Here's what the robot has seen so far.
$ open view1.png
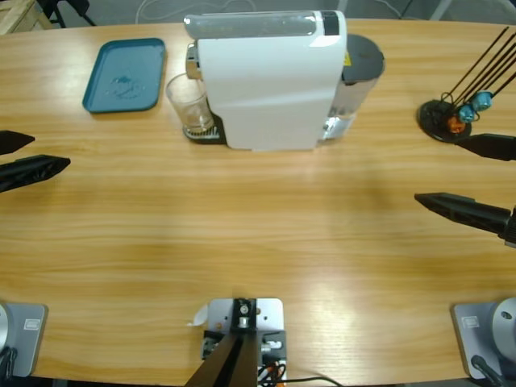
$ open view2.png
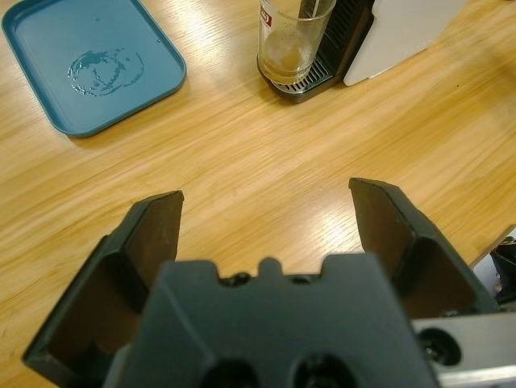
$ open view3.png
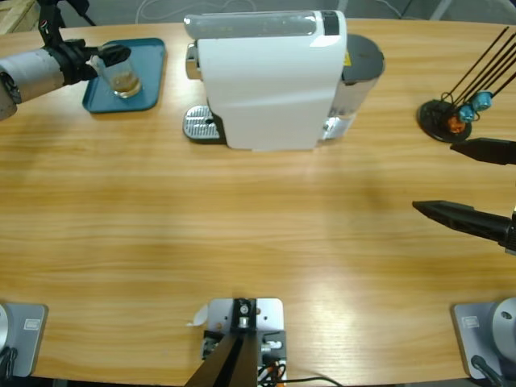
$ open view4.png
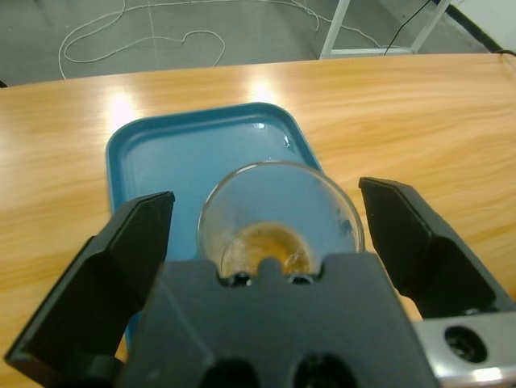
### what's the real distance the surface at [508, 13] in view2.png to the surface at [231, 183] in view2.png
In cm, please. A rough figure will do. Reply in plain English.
Close to 60 centimeters.

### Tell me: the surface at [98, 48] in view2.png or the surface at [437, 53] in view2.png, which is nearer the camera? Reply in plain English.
I'd say the surface at [98, 48] in view2.png.

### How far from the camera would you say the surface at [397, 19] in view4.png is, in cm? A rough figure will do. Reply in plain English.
About 197 centimeters.

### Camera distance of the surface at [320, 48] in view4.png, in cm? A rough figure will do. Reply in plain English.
The surface at [320, 48] in view4.png sits about 163 centimeters away.

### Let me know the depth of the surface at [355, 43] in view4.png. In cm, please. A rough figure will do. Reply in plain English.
Depth: 171 centimeters.

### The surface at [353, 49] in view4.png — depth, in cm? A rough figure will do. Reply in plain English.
167 centimeters or so.

